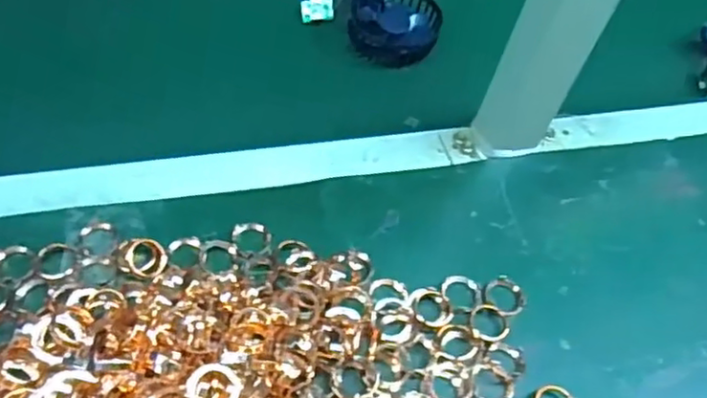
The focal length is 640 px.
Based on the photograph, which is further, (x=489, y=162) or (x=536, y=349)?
(x=489, y=162)

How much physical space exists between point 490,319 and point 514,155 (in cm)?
15.7

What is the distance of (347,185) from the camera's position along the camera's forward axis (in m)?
0.494

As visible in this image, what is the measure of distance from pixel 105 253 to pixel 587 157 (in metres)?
0.387

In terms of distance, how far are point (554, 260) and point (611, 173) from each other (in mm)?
107

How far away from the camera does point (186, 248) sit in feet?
1.436

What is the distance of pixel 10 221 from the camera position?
1.416 ft

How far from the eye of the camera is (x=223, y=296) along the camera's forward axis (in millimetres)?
403

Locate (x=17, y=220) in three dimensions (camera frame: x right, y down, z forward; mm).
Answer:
(-235, 15, 433)

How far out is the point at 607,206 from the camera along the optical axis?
1.678ft

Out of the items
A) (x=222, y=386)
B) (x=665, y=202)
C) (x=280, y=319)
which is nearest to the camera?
(x=222, y=386)

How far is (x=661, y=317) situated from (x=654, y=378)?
0.167 ft

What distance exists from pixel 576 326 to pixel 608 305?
32 mm

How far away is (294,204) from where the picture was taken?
1.567 feet

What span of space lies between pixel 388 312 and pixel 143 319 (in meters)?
0.158

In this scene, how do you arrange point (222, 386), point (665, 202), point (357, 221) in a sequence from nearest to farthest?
point (222, 386)
point (357, 221)
point (665, 202)

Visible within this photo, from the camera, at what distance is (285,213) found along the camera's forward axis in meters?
0.471

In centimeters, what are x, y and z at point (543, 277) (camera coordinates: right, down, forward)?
(13.7, 5.7, 46.7)

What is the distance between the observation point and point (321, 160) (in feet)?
1.668

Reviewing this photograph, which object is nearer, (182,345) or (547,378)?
(182,345)

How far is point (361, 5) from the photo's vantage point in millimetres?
632

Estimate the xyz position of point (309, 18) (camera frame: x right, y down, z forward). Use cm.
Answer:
(-4.4, -17.6, 63.8)

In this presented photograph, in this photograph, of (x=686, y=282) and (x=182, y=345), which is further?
(x=686, y=282)
